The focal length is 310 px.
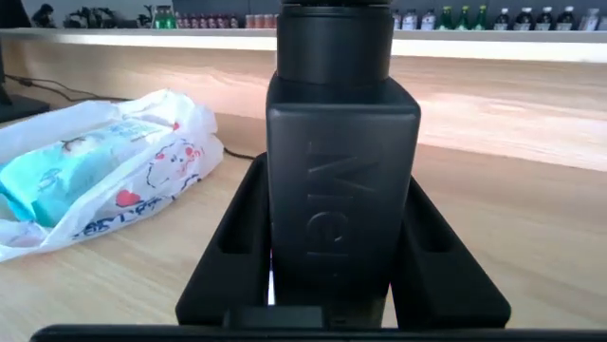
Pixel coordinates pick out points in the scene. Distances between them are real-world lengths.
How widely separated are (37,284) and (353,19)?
13.59 inches

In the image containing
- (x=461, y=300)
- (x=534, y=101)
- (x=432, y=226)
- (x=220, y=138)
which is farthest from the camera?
(x=220, y=138)

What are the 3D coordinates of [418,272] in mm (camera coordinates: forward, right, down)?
(74, 28, 24)

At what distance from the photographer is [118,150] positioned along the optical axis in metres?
0.376

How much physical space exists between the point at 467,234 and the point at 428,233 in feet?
0.891

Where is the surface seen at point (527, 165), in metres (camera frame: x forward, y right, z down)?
(0.440, 0.322, -0.008)

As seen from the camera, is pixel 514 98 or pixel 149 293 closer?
pixel 149 293

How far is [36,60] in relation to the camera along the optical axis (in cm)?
93.1

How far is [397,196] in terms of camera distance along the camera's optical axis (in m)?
0.076

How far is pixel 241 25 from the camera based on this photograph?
6.716 ft

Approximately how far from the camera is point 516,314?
0.786 ft

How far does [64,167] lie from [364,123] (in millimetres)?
381

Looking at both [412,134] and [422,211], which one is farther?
[422,211]

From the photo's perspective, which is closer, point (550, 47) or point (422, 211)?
point (422, 211)

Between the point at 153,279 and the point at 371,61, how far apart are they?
279 mm

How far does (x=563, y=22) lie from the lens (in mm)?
1409

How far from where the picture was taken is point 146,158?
332mm

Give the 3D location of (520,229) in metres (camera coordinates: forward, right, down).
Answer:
(0.324, 0.229, 0.061)

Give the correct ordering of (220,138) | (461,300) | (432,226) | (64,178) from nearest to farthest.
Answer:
(461,300) → (432,226) → (64,178) → (220,138)

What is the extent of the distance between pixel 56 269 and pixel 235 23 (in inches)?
81.49

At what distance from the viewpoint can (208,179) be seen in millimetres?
426

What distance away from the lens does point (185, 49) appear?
0.647m

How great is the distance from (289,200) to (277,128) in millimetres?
19
